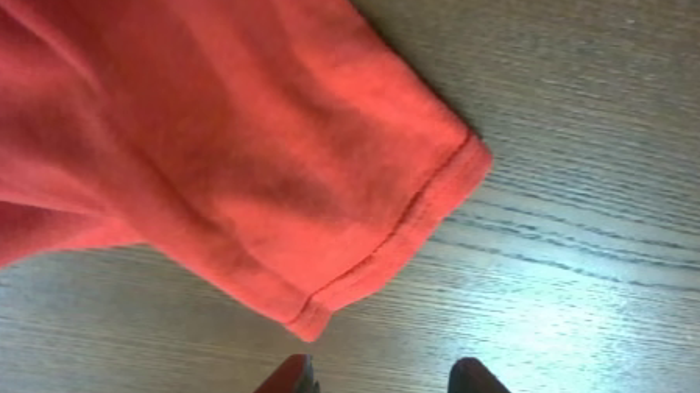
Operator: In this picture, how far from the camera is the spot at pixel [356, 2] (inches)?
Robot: ~6.8 in.
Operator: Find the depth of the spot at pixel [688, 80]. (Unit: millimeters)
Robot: ~178 mm.
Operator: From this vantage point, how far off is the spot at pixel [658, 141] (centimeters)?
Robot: ~18.8 cm.
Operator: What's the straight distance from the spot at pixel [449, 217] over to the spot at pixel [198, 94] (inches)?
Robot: ~4.1 in.
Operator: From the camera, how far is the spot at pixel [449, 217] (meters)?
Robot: ~0.203 m.
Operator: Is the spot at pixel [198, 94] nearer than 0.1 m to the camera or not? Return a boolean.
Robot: False
